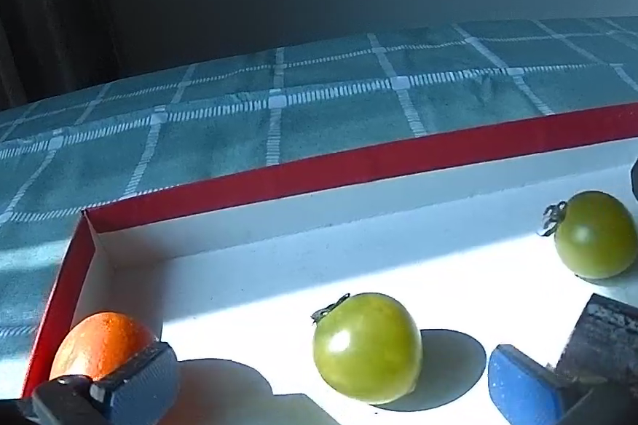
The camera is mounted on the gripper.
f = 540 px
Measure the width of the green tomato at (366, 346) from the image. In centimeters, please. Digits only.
3.3
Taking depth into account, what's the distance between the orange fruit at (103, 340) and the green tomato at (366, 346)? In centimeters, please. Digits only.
8.0
